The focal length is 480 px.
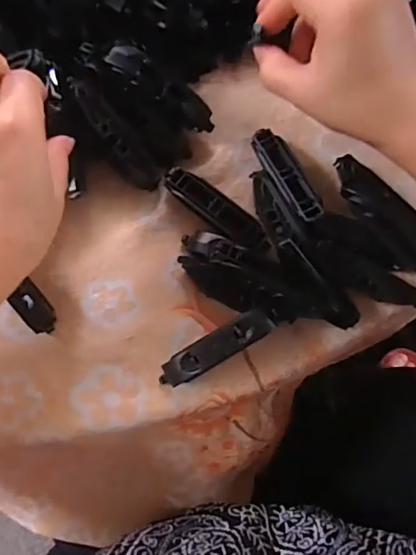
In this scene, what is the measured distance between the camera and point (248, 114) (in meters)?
0.341

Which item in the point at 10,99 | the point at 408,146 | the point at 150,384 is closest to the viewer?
the point at 10,99

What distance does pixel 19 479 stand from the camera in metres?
0.368

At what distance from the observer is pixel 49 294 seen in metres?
0.308

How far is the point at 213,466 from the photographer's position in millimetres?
368

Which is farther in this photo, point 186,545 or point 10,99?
point 186,545

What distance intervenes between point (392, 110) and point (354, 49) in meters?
0.039

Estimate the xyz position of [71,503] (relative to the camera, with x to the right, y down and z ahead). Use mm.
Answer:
(-113, 186, 383)

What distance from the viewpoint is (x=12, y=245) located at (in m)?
0.223

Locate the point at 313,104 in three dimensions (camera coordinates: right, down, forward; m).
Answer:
(0.062, -0.101, 0.286)

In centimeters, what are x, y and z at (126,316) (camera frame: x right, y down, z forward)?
(-5.4, 2.6, 31.2)

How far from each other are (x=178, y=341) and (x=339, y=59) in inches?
7.45

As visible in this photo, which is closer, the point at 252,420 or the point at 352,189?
the point at 352,189

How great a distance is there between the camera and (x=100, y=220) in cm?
32.1

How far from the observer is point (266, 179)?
317 mm

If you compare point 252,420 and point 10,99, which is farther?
point 252,420

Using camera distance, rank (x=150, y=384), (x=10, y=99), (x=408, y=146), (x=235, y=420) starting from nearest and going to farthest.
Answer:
1. (x=10, y=99)
2. (x=408, y=146)
3. (x=150, y=384)
4. (x=235, y=420)

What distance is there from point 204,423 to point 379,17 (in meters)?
0.275

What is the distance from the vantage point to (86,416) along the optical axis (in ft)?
0.974

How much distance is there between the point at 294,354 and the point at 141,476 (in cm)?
16.0

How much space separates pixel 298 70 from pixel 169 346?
0.185 metres

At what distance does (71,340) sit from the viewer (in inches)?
11.97

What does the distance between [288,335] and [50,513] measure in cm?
25.3
